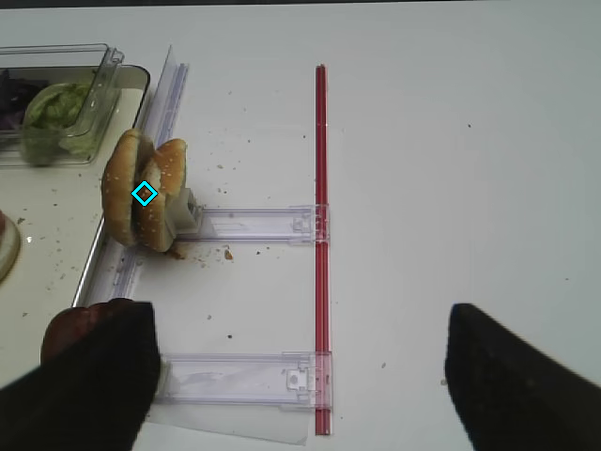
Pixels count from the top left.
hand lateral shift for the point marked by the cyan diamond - Left by 114 mm
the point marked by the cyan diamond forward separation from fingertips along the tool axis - 218 mm
